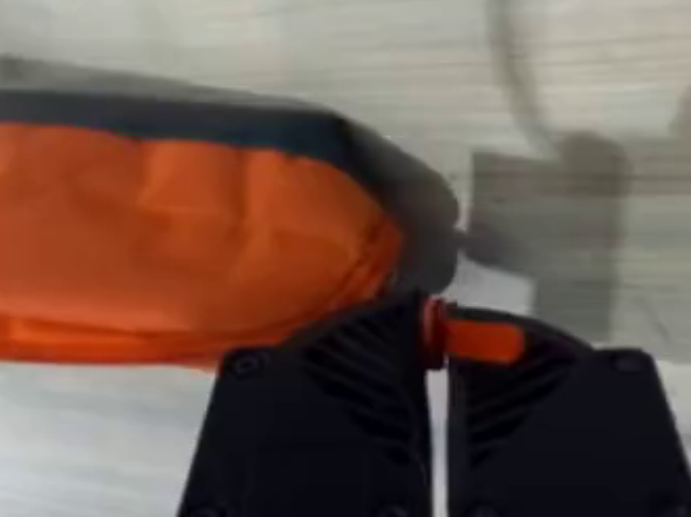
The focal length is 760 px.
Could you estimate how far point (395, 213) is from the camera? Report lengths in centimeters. Close to 24.9 cm.
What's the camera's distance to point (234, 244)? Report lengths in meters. I'd estimate 0.219 m.
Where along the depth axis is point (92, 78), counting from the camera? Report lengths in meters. About 0.281 m from the camera.
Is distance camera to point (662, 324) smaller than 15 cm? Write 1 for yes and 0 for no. 0
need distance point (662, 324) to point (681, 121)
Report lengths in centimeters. Roughly 6.3 cm in a straight line.
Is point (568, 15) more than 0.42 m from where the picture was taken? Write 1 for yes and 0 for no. 0
